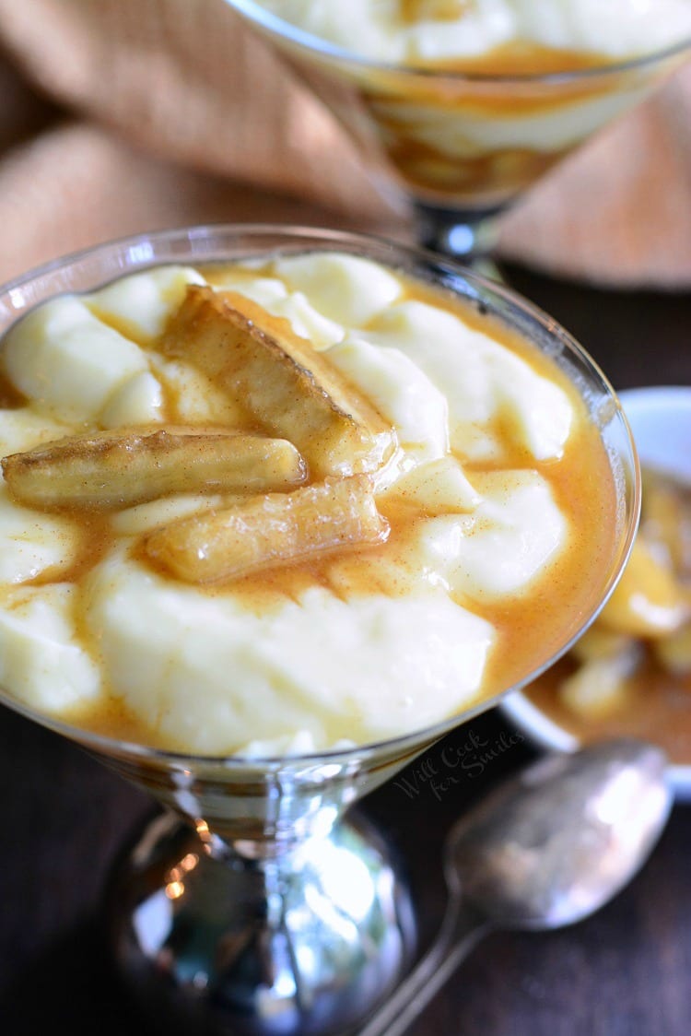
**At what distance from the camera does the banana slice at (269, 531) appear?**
31.4 centimetres from the camera.

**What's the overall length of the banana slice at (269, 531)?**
It's 3.9 centimetres long.

